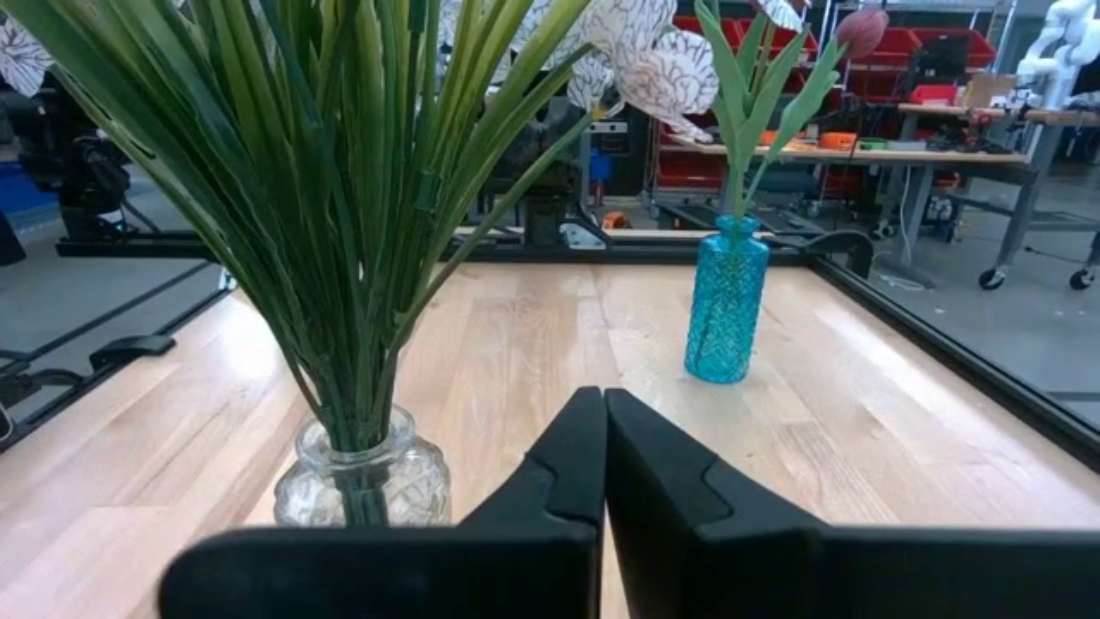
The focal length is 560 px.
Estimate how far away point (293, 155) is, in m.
0.120
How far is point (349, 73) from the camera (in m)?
0.113
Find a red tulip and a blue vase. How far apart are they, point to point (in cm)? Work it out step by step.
Red tulip: pixel (861, 28), depth: about 42.3 cm
Blue vase: pixel (731, 269), depth: about 43.2 cm
Offset in the image plane: about 20.9 cm
Depth offset = 43.2 - 42.3 = 0.9 cm
Straight-line distance = sqrt(offset in the image plane^2 + depth offset^2) = sqrt(20.9^2 + 0.9^2) = 20.9 cm
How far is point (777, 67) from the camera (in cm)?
34.8
